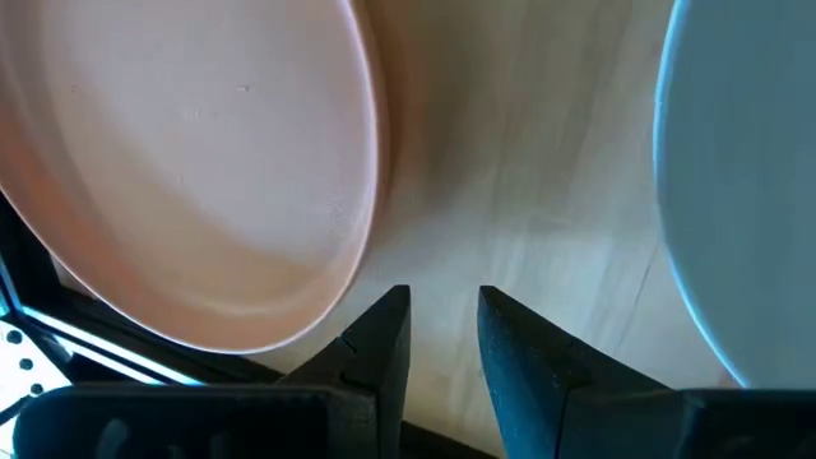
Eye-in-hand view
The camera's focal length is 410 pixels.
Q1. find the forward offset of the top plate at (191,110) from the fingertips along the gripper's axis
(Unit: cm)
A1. 5.9 centimeters

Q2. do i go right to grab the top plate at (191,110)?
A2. no

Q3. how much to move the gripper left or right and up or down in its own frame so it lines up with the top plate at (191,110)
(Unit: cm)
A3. left by 9.0 centimeters; up by 4.6 centimeters

